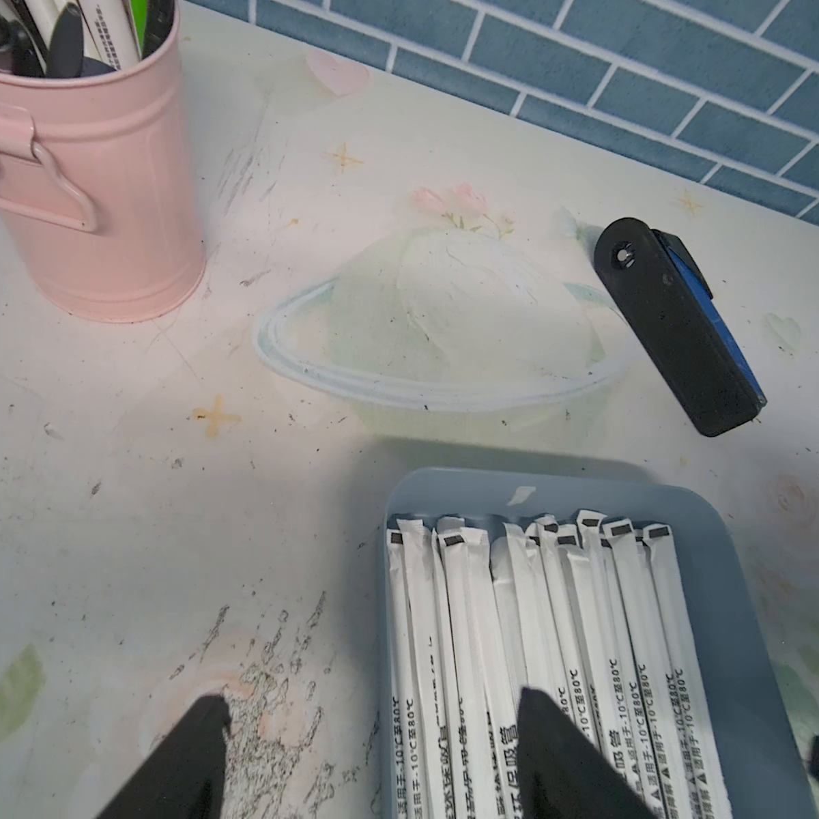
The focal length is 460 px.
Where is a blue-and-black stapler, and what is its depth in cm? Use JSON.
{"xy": [680, 333], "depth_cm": 31.6}
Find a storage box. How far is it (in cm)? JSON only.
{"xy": [723, 540], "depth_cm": 23.8}
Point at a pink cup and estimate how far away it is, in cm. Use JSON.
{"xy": [69, 178], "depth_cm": 17.3}
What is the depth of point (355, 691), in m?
0.207
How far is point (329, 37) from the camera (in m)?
0.404
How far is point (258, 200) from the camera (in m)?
0.302
